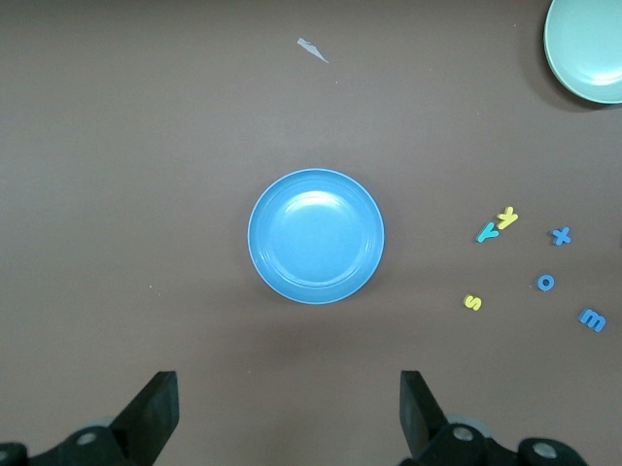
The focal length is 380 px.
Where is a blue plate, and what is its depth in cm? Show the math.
Pixel: (316, 228)
Endpoints: (248, 236), (383, 236)
Size in pixels = 383 - 248 = 135 px
Real size: about 19.7 cm
Depth = focal length * real size / size in pixels = 380 * 19.7 / 135 = 55.5 cm
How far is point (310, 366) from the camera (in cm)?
59.1
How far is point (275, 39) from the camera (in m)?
0.544
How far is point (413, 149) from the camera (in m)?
0.558
